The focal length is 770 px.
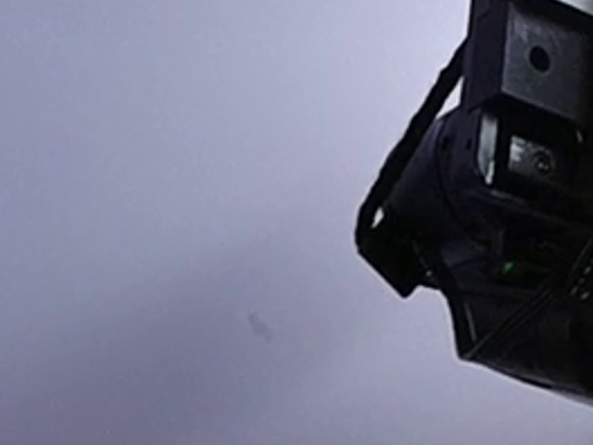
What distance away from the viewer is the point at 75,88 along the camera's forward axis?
0.68 m

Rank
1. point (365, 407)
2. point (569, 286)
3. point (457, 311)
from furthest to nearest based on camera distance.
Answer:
point (365, 407) > point (457, 311) > point (569, 286)

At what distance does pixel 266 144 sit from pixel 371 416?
0.789ft

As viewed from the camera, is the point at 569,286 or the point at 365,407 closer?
the point at 569,286

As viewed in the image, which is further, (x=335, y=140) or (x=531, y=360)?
(x=335, y=140)

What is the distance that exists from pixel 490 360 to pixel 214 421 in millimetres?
370

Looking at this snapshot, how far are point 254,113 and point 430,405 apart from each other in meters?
0.28

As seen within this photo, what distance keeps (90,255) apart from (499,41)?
0.54 m

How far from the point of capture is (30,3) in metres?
0.69

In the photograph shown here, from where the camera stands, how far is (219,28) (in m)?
0.66

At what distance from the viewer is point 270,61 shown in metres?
0.65

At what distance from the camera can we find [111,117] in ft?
2.19

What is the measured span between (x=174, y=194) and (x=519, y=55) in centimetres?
50.0

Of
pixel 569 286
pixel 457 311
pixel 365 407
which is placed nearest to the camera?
pixel 569 286

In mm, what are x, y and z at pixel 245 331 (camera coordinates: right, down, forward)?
(-41, 90, 632)

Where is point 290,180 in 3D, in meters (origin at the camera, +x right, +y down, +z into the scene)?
(-0.005, -0.034, 0.637)

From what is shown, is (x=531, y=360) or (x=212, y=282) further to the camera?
(x=212, y=282)

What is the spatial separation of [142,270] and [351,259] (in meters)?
0.18

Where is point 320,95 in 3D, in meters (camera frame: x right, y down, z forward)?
(0.020, -0.106, 0.639)

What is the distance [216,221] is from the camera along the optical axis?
645mm

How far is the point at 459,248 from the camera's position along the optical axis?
0.872ft

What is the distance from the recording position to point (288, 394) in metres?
0.62

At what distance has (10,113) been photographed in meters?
0.69
